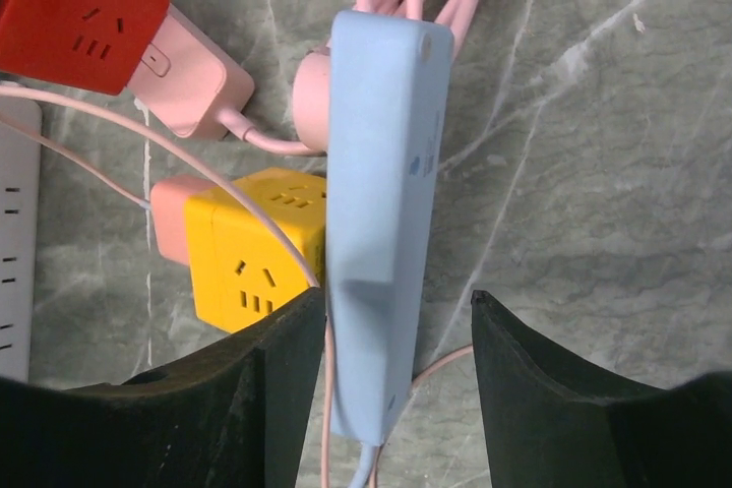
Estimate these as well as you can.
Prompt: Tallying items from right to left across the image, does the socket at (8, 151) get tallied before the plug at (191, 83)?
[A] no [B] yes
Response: [A]

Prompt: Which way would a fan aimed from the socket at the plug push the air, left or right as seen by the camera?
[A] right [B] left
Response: [A]

